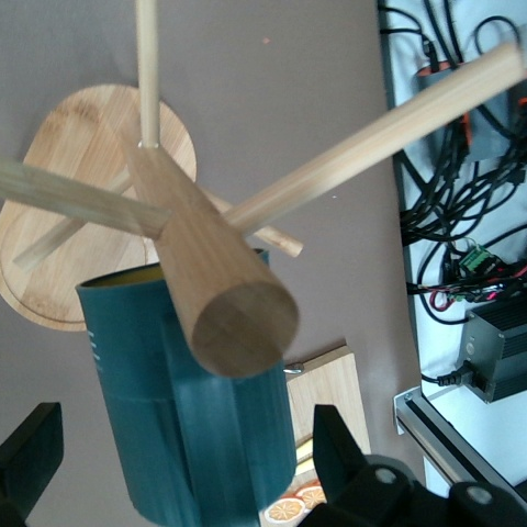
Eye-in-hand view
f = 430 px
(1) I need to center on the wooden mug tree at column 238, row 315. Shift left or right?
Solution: right
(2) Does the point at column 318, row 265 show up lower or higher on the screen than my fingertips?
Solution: Higher.
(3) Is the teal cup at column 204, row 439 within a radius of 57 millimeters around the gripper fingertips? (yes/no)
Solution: Yes.
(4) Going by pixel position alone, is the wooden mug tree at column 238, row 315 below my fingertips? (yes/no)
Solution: No.
